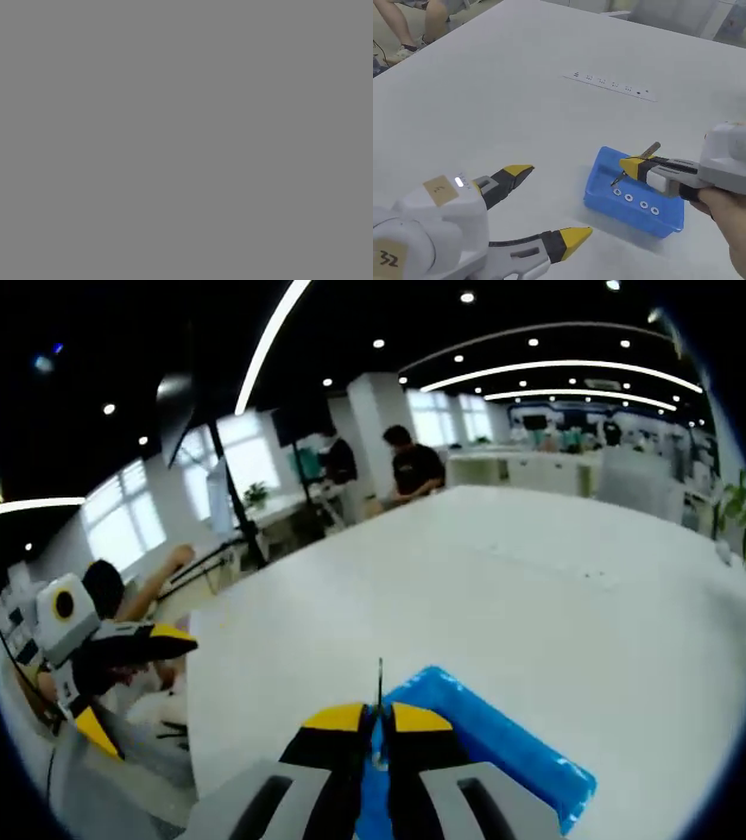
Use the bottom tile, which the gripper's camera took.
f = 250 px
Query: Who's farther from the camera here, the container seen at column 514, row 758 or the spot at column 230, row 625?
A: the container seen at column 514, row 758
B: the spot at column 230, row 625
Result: B
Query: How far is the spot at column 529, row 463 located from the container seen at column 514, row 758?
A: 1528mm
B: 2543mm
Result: B
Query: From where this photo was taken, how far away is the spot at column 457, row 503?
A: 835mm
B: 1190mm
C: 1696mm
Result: A
